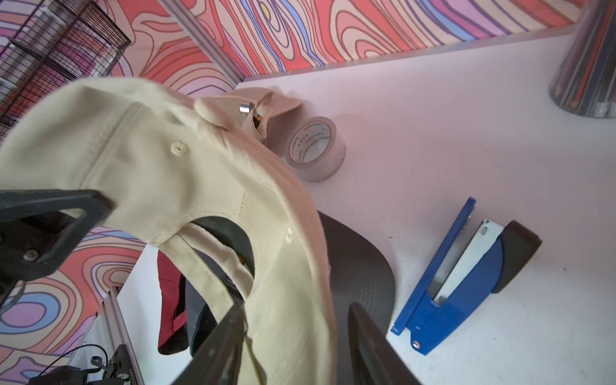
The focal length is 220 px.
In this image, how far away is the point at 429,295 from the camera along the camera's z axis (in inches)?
8.59

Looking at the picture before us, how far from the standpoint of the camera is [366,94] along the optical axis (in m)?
0.408

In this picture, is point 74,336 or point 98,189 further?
point 74,336

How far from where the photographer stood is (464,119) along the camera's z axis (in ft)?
0.964

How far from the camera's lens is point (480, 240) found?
8.34 inches

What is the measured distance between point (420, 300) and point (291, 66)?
592 mm

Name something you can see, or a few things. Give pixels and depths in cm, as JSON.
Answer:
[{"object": "tape roll", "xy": [314, 147], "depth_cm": 42.3}, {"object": "blue stapler", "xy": [466, 276], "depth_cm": 20.6}]

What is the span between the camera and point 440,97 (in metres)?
0.326

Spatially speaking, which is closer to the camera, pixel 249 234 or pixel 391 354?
pixel 391 354

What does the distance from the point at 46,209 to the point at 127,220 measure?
45 millimetres

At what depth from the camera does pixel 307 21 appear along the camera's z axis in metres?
0.464

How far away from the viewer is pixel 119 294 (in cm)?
59.5

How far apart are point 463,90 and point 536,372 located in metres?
0.309

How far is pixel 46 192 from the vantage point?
139 mm

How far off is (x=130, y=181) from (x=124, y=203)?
18mm

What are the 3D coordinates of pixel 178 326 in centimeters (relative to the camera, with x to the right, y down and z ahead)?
(-18.6, 19.5, 33.6)

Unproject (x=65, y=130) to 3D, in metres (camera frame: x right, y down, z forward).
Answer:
(-0.133, -0.033, 0.124)

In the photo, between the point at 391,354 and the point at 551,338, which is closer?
the point at 391,354
